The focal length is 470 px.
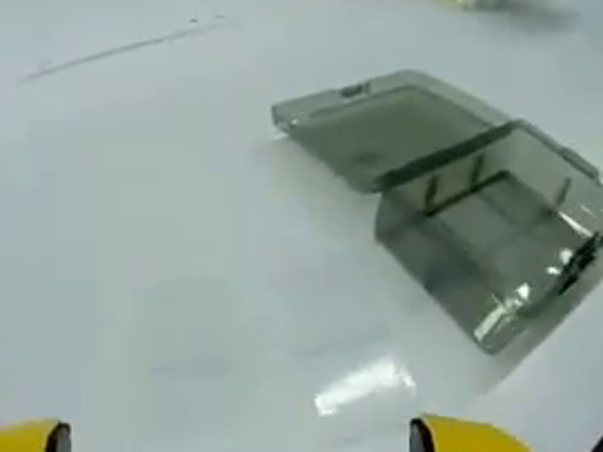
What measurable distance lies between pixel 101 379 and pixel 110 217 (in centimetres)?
12.1

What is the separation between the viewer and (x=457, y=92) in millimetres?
379

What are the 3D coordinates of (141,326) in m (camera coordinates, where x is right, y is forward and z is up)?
(-0.085, 0.237, -0.054)

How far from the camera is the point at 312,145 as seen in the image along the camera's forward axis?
316 millimetres

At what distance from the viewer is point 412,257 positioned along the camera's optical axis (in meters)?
0.270

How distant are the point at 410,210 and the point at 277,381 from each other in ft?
0.379

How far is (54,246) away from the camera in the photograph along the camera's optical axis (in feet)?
0.886

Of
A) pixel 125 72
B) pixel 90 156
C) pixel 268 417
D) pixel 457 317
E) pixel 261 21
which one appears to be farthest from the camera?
pixel 261 21

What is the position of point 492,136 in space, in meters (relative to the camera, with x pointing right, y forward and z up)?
(0.143, 0.324, 0.064)

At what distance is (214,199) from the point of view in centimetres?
31.2

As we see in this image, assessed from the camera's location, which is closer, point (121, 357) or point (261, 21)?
point (121, 357)

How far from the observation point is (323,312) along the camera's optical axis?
9.98 inches

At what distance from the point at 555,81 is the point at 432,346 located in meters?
0.444

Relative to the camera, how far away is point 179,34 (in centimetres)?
52.1

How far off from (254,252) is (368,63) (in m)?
0.296

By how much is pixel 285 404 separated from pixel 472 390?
0.098 meters

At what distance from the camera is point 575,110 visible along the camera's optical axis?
0.460 meters

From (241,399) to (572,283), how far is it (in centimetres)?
21.0

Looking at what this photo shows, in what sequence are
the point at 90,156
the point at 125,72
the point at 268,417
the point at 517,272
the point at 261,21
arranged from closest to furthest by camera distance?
the point at 268,417
the point at 517,272
the point at 90,156
the point at 125,72
the point at 261,21

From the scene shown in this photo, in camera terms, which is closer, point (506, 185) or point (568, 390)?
point (568, 390)

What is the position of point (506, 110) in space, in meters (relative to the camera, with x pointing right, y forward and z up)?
(0.213, 0.439, 0.116)

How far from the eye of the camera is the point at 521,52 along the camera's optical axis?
1.859ft

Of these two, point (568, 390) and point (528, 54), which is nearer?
point (568, 390)
